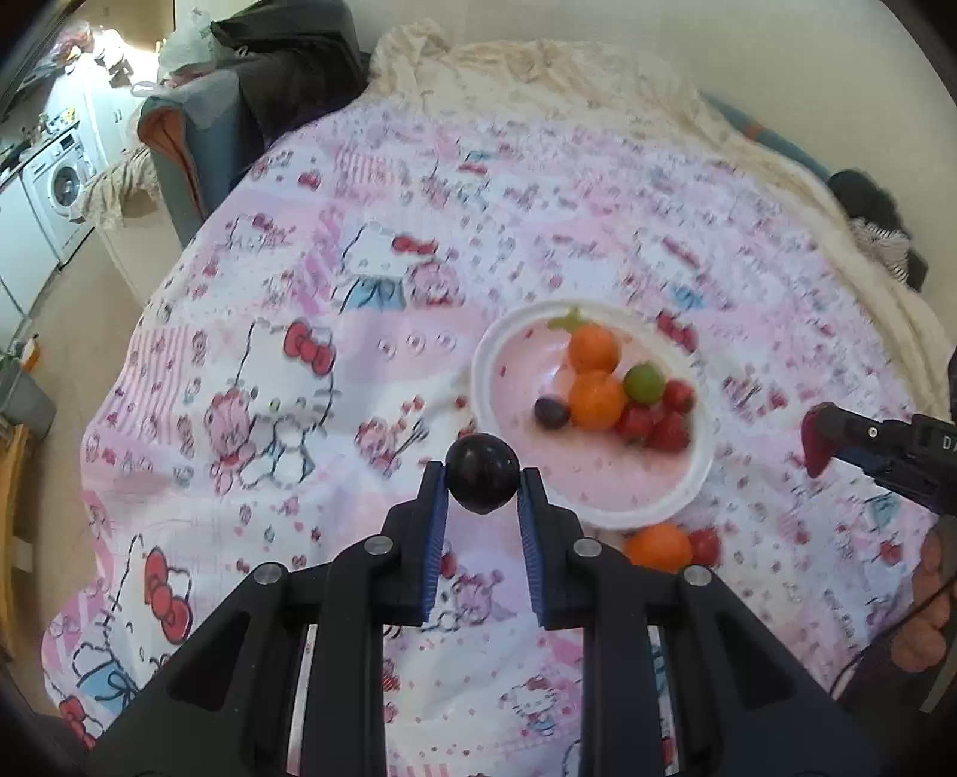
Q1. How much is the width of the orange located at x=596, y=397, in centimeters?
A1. It's about 4.0 centimeters across.

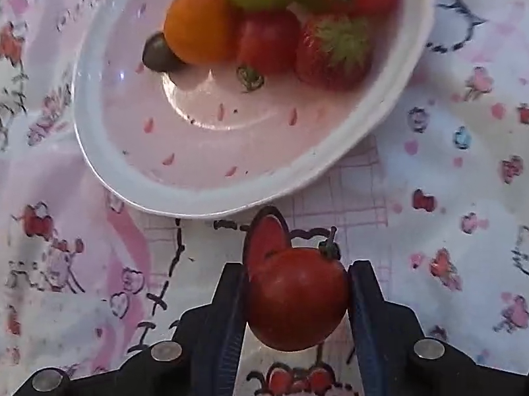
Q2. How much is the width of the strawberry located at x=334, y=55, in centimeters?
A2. It's about 2.8 centimeters across.

